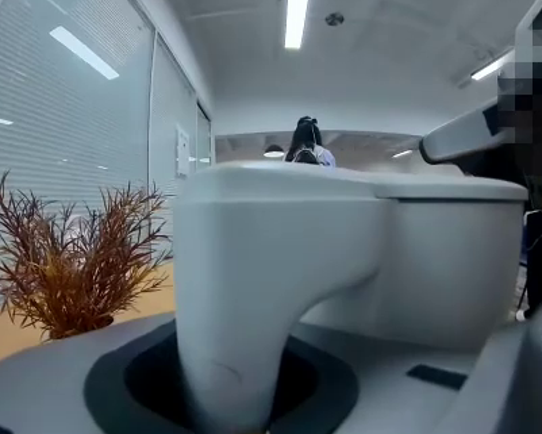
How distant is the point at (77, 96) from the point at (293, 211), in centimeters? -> 99.9 cm
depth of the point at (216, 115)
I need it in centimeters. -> 297.4 cm
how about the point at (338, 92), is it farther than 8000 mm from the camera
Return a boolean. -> False
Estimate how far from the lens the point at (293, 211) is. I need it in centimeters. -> 6.6 cm
